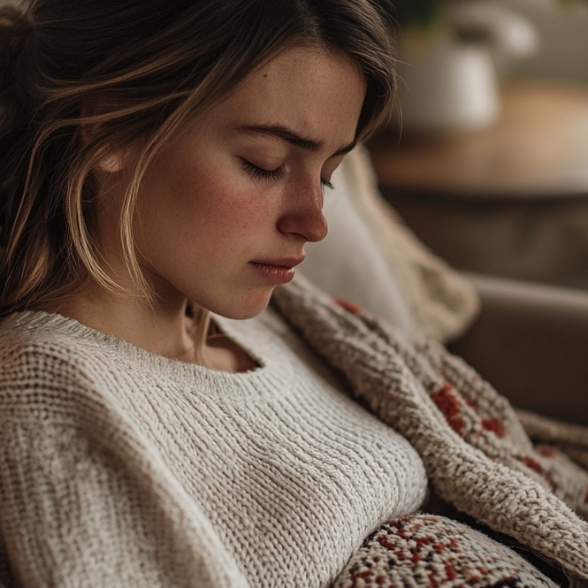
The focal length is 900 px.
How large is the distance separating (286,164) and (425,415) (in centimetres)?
30

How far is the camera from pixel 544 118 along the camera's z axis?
191 centimetres

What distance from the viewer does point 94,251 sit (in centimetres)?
76

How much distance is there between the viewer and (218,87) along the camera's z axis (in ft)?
2.23

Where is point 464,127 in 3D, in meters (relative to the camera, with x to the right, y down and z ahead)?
(0.34, -0.33, 1.83)

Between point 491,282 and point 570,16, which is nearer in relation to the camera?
point 491,282

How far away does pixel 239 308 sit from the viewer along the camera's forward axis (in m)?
0.75

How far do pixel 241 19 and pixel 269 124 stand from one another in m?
0.08

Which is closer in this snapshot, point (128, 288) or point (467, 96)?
point (128, 288)

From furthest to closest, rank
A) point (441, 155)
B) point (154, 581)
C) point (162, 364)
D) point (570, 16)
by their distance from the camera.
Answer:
point (570, 16), point (441, 155), point (162, 364), point (154, 581)

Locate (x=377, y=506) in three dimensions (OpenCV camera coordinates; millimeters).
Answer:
(70, 179, 749)

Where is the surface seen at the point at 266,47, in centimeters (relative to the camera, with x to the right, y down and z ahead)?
(-2, -19, 69)

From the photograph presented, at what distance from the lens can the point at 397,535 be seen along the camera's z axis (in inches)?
28.1

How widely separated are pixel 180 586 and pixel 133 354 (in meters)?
0.20

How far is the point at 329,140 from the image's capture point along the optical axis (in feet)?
2.41

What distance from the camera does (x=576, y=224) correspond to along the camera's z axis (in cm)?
158

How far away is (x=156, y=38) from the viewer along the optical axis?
0.69 meters

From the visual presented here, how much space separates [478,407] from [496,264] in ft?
2.11

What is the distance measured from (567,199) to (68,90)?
42.3 inches

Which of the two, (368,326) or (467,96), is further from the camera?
(467,96)

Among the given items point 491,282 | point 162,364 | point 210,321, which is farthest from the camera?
point 491,282

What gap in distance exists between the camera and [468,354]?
117cm

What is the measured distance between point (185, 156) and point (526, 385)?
24.0 inches
